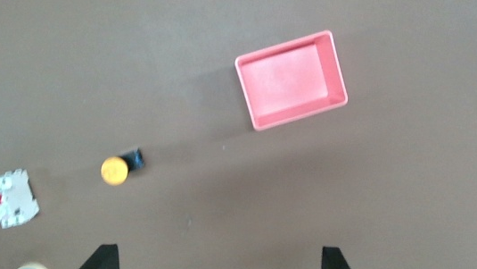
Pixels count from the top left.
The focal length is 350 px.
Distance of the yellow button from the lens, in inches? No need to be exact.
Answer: The camera is 19 inches from the yellow button.
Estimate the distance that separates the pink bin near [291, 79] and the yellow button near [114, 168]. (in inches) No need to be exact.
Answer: Roughly 12 inches.
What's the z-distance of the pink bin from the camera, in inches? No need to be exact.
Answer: Close to 22 inches.
